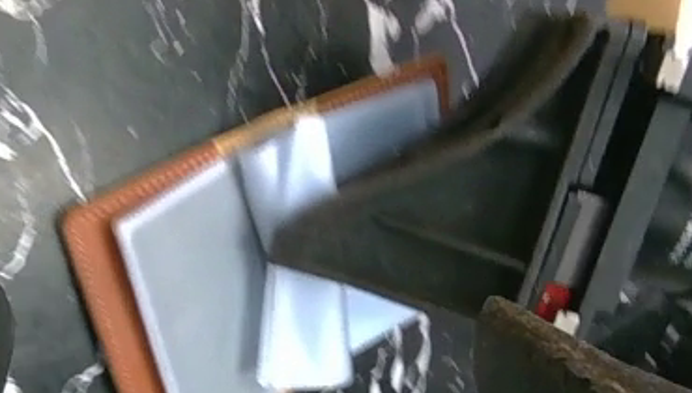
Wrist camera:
Q: Give an estimate of the distance between the surface at (40, 289) and the surface at (663, 88).
A: approximately 18.6 centimetres
Q: distance from camera to the surface at (328, 309)?
A: approximately 29.1 centimetres
Q: How far is the surface at (259, 231) from me, looking through this camera?
A: approximately 27.2 centimetres
Q: Where along the depth axis is the surface at (178, 19), counting from the camera?
A: approximately 24.1 centimetres
Q: I'd like the distance from the camera to the surface at (40, 289).
A: approximately 22.4 centimetres
Q: How far from the camera would you say the surface at (663, 88) is?
A: approximately 24.0 centimetres
Q: how far is it the surface at (178, 19) to the surface at (328, 309)
A: approximately 11.5 centimetres
Q: In this picture, how far from the camera is the surface at (15, 377)?
A: approximately 22.3 centimetres
